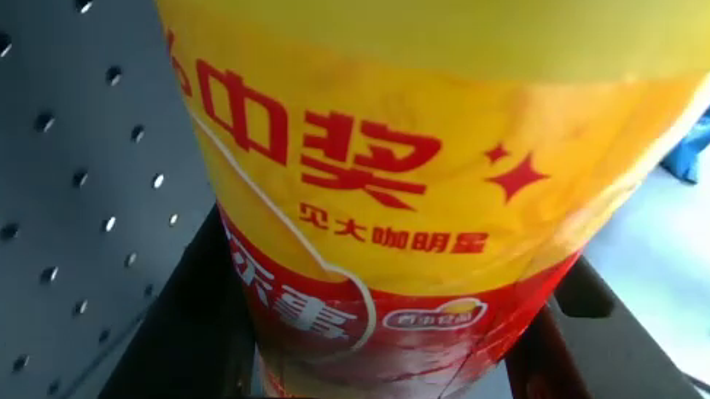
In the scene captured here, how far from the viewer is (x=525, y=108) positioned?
0.042m

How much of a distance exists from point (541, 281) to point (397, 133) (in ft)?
0.117

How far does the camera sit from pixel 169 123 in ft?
0.556

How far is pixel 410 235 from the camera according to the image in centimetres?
5.3

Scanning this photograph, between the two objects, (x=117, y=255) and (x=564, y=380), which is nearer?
(x=564, y=380)

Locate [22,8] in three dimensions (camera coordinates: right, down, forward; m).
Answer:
(-0.077, -0.044, 0.109)

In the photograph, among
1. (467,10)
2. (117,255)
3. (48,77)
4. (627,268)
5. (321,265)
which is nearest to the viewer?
(467,10)

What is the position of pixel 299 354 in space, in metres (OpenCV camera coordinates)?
(-0.009, 0.026, 0.080)

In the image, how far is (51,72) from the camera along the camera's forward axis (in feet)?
0.401

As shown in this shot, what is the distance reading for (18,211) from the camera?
131 millimetres

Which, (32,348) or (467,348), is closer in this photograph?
(467,348)

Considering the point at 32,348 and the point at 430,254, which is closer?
the point at 430,254

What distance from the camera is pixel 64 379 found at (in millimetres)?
176

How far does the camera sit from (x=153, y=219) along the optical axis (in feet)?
0.601

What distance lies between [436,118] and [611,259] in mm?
309

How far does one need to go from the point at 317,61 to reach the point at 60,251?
144 millimetres

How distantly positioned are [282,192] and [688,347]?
303mm

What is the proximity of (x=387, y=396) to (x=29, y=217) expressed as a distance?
11.3 cm

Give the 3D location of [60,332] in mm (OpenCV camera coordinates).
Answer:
(-102, 46, 164)

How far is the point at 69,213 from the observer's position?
0.480ft

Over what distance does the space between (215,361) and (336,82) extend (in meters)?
0.050

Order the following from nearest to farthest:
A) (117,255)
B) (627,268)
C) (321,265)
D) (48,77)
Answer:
(321,265) → (48,77) → (117,255) → (627,268)

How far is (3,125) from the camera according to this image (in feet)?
0.383
